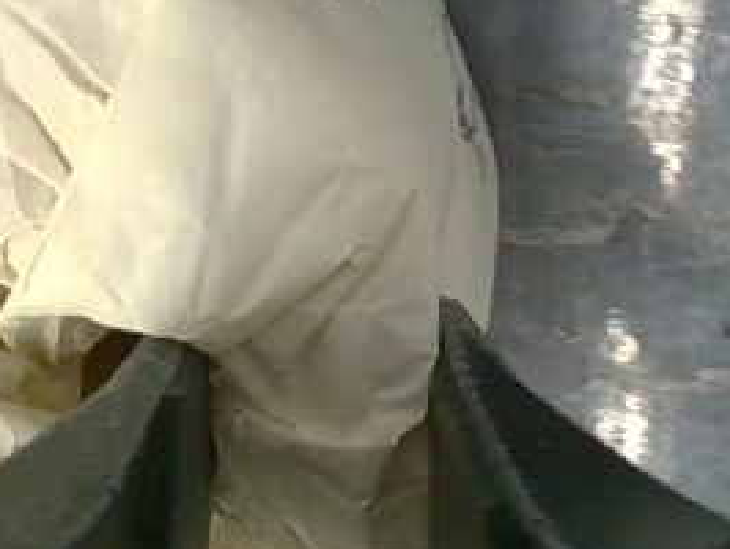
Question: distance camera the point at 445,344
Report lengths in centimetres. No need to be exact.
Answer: 13 centimetres.

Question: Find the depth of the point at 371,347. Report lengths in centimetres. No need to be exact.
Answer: 12 centimetres.

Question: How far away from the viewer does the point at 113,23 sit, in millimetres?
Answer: 114 millimetres.

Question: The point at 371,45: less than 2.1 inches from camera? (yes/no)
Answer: No.

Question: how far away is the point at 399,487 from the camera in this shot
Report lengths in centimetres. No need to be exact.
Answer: 13 centimetres.

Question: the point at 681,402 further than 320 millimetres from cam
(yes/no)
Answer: No.

